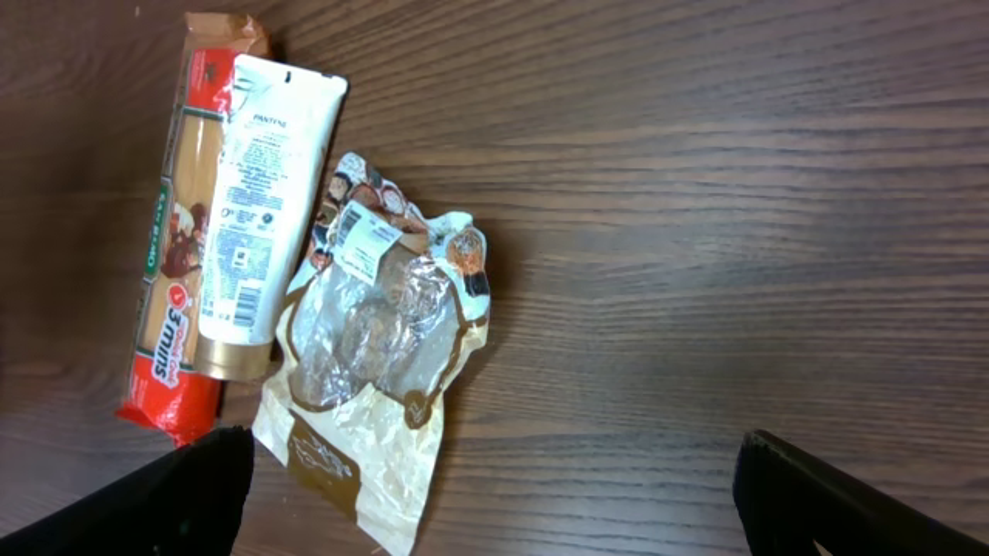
- Is 0.4 m more than the distance from the fingertips to the packet near x=382, y=323?
- Yes
